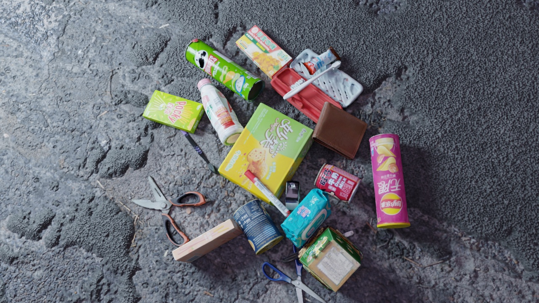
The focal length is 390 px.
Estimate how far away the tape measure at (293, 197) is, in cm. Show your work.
Edge pixels: (292, 180), (292, 210)
Actual size across the view ≈ 7.1 cm
Size in pixels = 210 - 180 = 30 px
Depth = focal length × actual size / size in pixels = 390 × 7.1 / 30 = 92.3 cm
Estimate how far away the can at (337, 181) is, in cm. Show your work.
Edge pixels: (317, 174), (355, 192)
Actual size across the view ≈ 10.0 cm
Size in pixels = √((355 - 317)² + (192 - 174)²) = 42 px
Depth = focal length × actual size / size in pixels = 390 × 10.0 / 42 = 92.9 cm
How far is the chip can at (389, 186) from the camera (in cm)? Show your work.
Edge pixels: (385, 133), (393, 227)
Actual size across the view ≈ 21.7 cm
Size in pixels = √((393 - 385)² + (227 - 133)²) = 94 px
Depth = focal length × actual size / size in pixels = 390 × 21.7 / 94 = 90.0 cm
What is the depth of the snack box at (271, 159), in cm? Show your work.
Edge pixels: (288, 116), (244, 189)
Actual size across the view ≈ 21.2 cm
Size in pixels = √((288 - 244)² + (189 - 116)²) = 85 px
Depth = focal length × actual size / size in pixels = 390 × 21.2 / 85 = 97.3 cm
